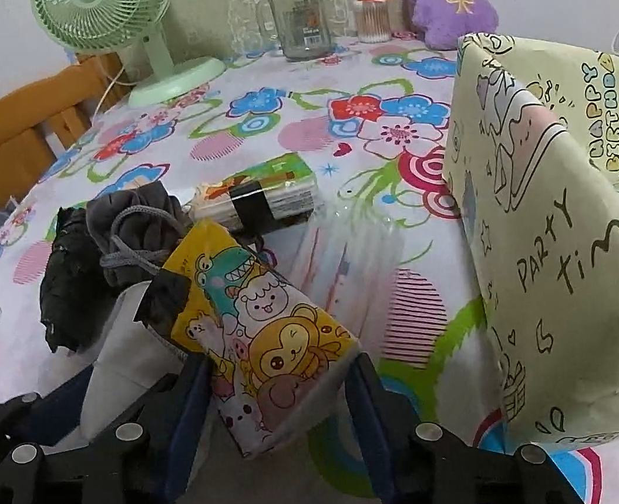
[request] Figure out whether point (x=220, y=397) or point (x=313, y=84) is nearer the camera.
[reply] Point (x=220, y=397) is closer to the camera.
[request] Need depth of point (x=312, y=164) from the camera.
[reply] 0.262 m or so.
[request] How far from point (x=313, y=84) is point (x=350, y=40)?
[reply] About 0.224 m apart.
